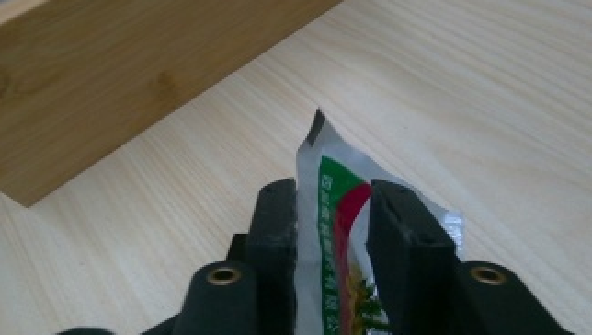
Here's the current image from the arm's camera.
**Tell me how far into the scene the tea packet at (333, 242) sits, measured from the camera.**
97 millimeters

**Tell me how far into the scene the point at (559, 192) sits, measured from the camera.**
157 millimeters

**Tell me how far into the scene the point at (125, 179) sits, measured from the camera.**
187 millimeters

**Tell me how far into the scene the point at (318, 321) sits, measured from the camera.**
99 millimeters

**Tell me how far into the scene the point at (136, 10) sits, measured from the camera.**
164 millimeters

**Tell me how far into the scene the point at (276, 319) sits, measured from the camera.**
76 millimeters

